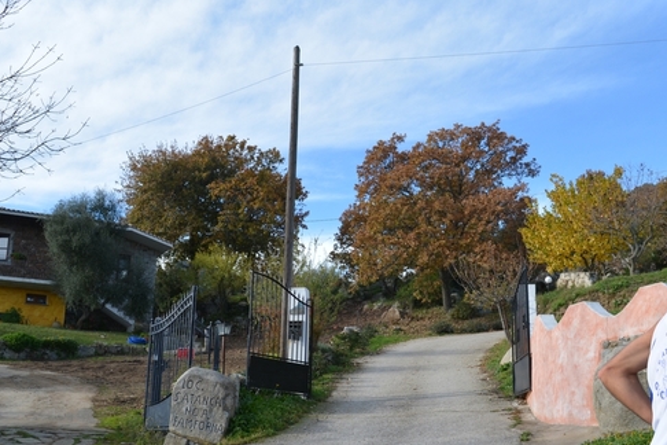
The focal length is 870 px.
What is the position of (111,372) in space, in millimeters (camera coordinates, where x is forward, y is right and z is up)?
(21159, -5359, -3645)

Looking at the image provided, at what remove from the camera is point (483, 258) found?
30.1m

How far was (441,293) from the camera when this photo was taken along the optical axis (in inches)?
1432

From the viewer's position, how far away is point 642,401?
125 inches

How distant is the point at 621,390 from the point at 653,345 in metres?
0.31

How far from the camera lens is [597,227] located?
2524 centimetres

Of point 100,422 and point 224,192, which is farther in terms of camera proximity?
point 224,192

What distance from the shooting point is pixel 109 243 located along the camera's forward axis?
33.7 meters

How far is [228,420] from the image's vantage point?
35.6 ft

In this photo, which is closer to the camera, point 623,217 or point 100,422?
point 100,422

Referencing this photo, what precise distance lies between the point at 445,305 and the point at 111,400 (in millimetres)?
20011

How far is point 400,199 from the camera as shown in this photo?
3513cm

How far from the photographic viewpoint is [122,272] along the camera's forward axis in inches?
1352

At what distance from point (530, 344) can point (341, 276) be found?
9598 mm

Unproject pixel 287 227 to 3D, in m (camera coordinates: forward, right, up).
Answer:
(17.26, -0.90, -0.10)

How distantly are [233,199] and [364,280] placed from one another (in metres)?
8.50

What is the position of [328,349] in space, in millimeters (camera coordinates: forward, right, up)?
(19943, -108, -2930)

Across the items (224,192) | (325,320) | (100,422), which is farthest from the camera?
(224,192)

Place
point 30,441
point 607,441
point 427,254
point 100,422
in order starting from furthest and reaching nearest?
point 427,254
point 100,422
point 30,441
point 607,441

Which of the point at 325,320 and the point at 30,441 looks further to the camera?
the point at 325,320

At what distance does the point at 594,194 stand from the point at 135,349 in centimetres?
1488

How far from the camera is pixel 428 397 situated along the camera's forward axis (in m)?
14.1

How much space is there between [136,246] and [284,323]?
76.6 ft
